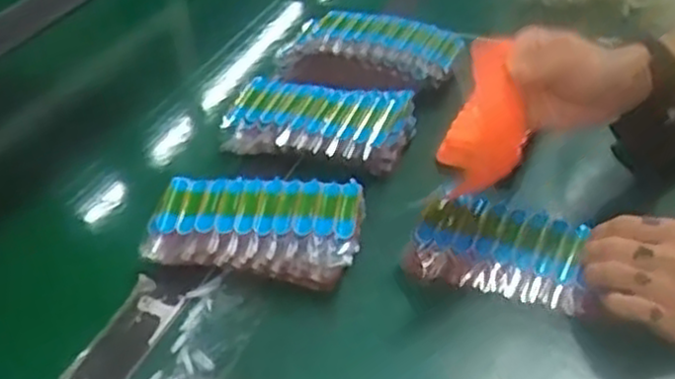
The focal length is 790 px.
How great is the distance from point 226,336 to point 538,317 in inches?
8.77

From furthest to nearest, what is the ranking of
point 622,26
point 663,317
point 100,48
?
point 100,48 → point 622,26 → point 663,317

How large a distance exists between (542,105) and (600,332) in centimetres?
19.9

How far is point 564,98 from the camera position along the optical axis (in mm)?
653

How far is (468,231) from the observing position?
0.614 metres

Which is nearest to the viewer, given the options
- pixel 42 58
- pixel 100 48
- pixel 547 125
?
pixel 547 125

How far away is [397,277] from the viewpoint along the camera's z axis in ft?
1.947

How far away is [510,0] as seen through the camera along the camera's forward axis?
101.9cm

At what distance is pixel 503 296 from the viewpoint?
576mm

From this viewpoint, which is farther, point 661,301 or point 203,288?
point 203,288

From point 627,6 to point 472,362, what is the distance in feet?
1.797

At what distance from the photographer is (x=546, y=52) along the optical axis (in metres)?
0.628

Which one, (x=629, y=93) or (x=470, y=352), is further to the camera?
(x=629, y=93)

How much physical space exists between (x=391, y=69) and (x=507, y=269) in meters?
0.255

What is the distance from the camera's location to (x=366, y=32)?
2.717 feet

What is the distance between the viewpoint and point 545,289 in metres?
0.578

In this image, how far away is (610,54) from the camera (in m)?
0.612

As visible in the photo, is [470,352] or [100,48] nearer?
[470,352]

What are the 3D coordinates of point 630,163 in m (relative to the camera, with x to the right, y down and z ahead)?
(0.246, -0.022, 0.681)

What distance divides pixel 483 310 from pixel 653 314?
11.1cm

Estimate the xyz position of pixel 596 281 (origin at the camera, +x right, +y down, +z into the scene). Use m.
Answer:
(0.178, 0.064, 0.554)

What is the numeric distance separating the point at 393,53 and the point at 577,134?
0.204m

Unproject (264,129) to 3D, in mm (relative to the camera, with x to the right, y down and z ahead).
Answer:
(-67, -55, 726)
